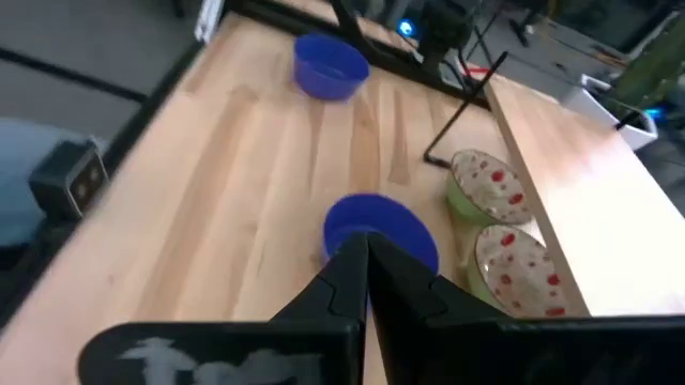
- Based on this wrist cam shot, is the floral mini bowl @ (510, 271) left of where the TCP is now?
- No
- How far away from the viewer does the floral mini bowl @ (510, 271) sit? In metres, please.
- 0.399 m
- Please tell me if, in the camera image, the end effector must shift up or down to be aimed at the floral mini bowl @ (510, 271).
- Down
